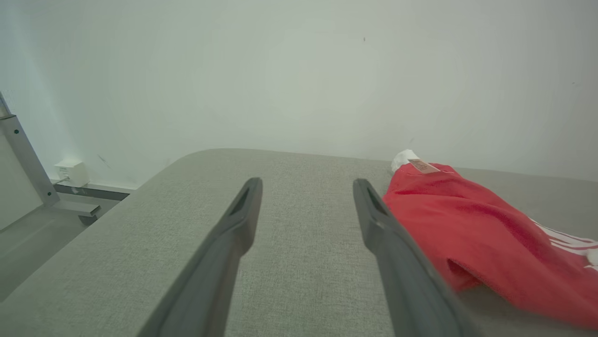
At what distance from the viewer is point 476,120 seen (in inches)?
23.61

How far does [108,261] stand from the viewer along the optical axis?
0.819ft

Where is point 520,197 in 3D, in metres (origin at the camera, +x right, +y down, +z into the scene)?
(0.382, 0.035, 0.372)

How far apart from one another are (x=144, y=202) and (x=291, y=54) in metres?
0.48

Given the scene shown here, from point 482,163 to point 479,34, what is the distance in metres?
0.34

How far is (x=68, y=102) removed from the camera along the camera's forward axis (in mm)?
716

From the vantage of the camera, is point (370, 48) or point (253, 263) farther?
point (370, 48)

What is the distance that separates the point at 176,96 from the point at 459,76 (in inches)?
30.56

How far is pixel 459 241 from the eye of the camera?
0.19 m

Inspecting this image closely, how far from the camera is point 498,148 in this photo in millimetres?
625

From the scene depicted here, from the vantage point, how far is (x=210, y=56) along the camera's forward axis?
60.5 cm

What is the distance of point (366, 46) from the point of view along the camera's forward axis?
0.56 meters

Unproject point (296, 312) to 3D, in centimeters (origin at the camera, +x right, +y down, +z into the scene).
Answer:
(-0.1, 12.5, 20.6)

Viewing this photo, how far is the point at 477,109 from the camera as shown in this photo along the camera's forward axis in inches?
23.13

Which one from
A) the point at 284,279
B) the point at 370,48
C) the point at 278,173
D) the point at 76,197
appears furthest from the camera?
the point at 76,197

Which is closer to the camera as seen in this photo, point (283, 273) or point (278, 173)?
point (283, 273)

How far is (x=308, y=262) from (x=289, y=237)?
0.136 feet

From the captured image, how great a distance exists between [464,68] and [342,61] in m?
0.31

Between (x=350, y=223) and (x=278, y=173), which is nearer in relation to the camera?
(x=350, y=223)

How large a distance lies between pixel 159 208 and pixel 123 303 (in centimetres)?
14.8

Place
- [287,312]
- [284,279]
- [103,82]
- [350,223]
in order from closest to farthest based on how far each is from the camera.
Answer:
[287,312]
[284,279]
[350,223]
[103,82]

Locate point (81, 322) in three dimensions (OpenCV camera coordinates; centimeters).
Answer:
(-19.8, 13.3, 19.3)

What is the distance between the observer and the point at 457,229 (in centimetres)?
20.0
